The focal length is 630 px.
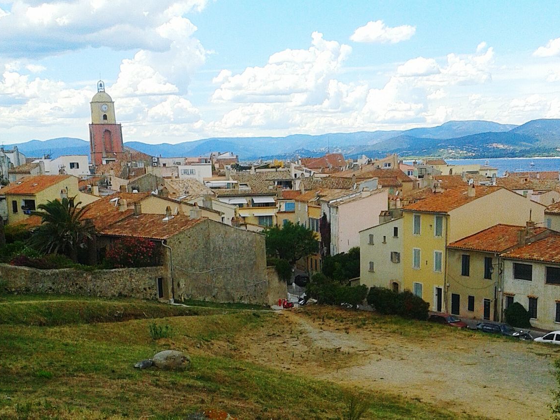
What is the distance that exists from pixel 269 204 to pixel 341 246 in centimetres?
1951

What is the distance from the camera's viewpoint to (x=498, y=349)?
109ft

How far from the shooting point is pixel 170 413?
639 inches

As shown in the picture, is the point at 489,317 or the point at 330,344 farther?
the point at 489,317

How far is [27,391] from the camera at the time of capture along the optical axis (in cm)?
1674

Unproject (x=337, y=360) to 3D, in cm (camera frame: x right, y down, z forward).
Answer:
(283, 737, 3086)

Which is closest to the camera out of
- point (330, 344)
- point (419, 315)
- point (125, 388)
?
point (125, 388)

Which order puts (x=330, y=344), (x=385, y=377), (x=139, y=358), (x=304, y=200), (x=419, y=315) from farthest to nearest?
1. (x=304, y=200)
2. (x=419, y=315)
3. (x=330, y=344)
4. (x=385, y=377)
5. (x=139, y=358)

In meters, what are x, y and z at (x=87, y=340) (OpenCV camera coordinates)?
(-7.64, 5.19, 25.12)

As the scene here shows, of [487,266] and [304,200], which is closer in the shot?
[487,266]

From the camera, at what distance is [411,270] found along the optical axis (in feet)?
153

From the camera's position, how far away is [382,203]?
6075cm

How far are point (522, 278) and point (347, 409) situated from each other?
23279 mm

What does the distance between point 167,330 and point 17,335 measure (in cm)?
771

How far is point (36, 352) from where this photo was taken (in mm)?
21018

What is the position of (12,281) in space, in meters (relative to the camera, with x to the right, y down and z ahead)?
(-13.87, 3.70, 32.73)

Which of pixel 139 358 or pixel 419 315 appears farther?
pixel 419 315

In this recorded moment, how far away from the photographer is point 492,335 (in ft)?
121

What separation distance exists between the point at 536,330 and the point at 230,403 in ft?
85.8

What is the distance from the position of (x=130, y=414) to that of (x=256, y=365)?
12.0 metres

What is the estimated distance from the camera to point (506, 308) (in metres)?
40.1

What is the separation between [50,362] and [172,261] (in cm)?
1848

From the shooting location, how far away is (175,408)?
16.7m
